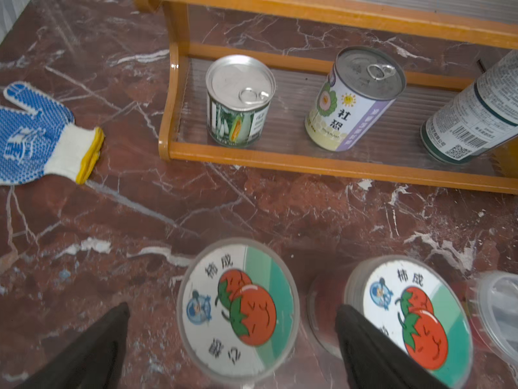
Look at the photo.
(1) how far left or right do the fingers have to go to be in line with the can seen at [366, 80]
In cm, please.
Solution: Roughly 14.0 centimeters to the right.
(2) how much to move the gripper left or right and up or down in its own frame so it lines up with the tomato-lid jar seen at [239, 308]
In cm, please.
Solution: It's 0.6 centimeters to the right and 4.1 centimeters down in the gripper's frame.
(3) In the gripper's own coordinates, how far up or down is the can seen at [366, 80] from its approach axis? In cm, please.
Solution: For the arm to point straight at the can seen at [366, 80], its up/down shift in the gripper's frame is 8.4 centimeters up.
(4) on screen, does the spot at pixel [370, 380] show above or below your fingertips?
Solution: The spot at pixel [370, 380] appears below the fingertips in the picture.
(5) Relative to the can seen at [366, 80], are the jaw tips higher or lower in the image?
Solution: The jaw tips are lower in the image.
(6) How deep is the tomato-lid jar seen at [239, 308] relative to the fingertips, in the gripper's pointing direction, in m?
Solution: Approximately 0.034 meters.
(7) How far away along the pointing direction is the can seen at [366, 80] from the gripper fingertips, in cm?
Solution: 18.6 centimeters ahead.
